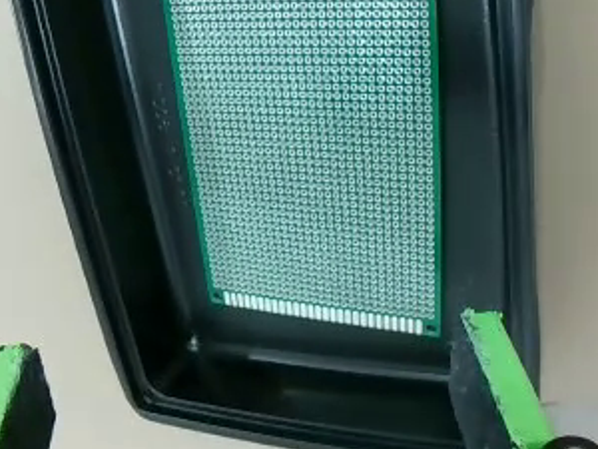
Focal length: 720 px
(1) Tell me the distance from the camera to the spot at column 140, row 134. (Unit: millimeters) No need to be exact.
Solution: Roughly 221 millimeters.
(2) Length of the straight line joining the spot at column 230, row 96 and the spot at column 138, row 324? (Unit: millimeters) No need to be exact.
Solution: Roughly 82 millimeters.
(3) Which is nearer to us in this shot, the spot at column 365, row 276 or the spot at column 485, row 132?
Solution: The spot at column 485, row 132.
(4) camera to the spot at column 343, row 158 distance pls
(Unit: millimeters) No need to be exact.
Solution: Roughly 201 millimeters.
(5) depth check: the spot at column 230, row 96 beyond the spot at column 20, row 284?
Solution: No.
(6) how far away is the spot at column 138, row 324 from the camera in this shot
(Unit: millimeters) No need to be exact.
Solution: Roughly 233 millimeters.
